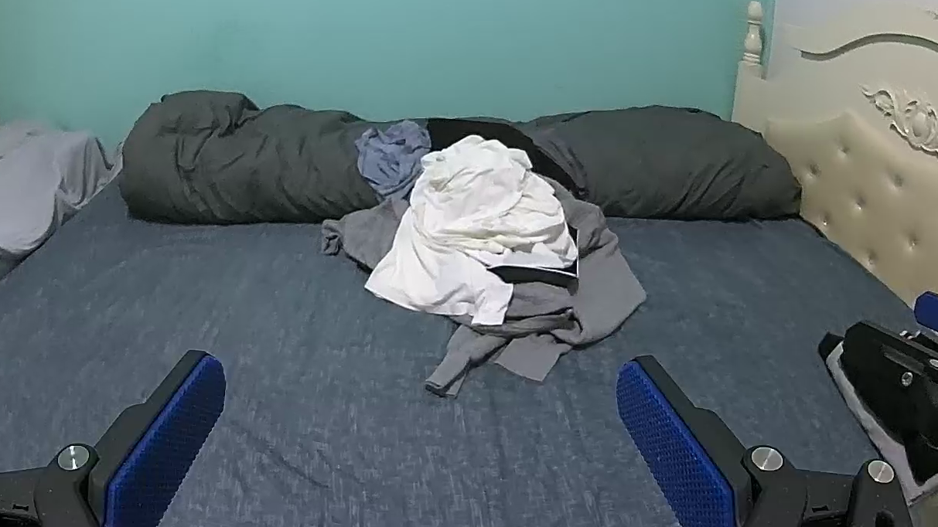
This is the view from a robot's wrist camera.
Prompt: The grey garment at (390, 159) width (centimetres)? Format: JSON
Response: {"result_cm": 14.4}

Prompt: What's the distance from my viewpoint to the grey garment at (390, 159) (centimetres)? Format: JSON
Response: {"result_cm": 101.6}

